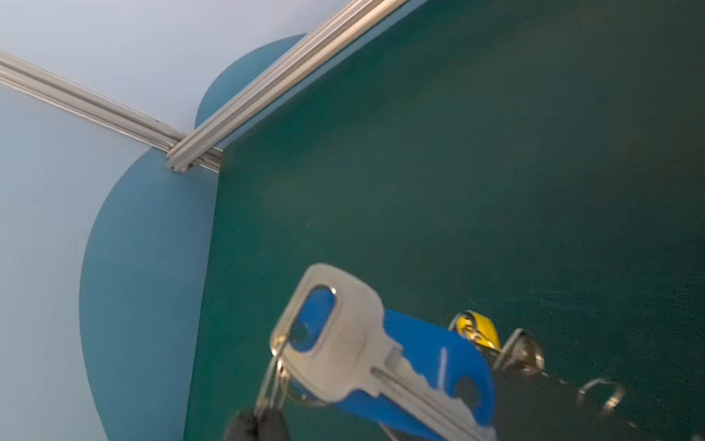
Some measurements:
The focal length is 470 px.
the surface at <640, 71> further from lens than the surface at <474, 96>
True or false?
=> False
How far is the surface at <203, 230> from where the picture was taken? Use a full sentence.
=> The depth of the surface at <203, 230> is 34.3 inches.
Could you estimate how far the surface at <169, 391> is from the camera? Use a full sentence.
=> The camera is separated from the surface at <169, 391> by 30.1 inches.
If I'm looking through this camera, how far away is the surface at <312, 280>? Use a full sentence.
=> From the viewpoint of this photo, the surface at <312, 280> is 5.2 inches away.
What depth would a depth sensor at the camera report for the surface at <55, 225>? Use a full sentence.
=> The estimated depth of the surface at <55, 225> from the camera is 26.7 inches.
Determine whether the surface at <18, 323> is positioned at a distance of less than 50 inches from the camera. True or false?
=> True
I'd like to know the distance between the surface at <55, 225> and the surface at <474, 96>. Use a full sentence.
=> Going straight from the surface at <55, 225> to the surface at <474, 96> covers 24.8 inches.
